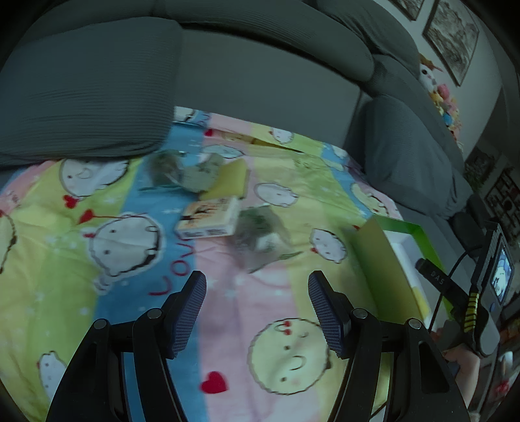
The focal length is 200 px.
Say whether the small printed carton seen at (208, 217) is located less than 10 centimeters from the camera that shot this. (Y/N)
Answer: N
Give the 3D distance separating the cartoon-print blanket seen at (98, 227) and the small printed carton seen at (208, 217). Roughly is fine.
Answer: 16 centimeters
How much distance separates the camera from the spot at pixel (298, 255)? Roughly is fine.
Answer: 28 centimeters
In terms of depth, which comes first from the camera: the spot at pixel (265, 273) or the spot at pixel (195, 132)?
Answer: the spot at pixel (265, 273)
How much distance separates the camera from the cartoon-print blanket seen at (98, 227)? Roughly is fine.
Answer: 21 centimeters
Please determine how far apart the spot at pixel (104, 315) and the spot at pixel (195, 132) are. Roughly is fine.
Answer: 49 centimeters
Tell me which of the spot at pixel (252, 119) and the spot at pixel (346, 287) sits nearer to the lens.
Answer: the spot at pixel (346, 287)
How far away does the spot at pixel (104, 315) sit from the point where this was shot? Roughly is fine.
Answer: 15 centimeters
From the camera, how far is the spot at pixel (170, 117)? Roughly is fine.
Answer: 36 centimeters
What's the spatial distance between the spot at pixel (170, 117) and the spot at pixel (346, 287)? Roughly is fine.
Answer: 46 centimeters
